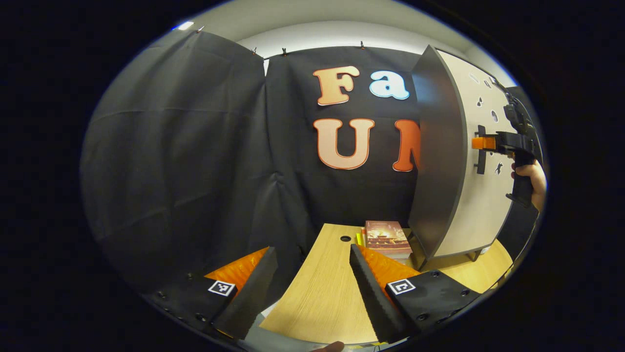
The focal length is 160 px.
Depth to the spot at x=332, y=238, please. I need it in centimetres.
Estimated at 78.6 centimetres.
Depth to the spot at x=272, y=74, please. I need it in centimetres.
Estimated at 82.7 centimetres.
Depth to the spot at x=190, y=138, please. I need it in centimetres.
Estimated at 46.0 centimetres.
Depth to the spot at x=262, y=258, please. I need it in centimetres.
Estimated at 11.7 centimetres.
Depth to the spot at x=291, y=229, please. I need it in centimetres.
Estimated at 102.7 centimetres.
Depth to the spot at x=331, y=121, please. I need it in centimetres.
Estimated at 84.4 centimetres.
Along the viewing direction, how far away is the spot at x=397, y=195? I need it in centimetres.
I'd estimate 80.2 centimetres.
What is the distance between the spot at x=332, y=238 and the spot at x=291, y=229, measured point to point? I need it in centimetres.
The distance is about 35.3 centimetres.
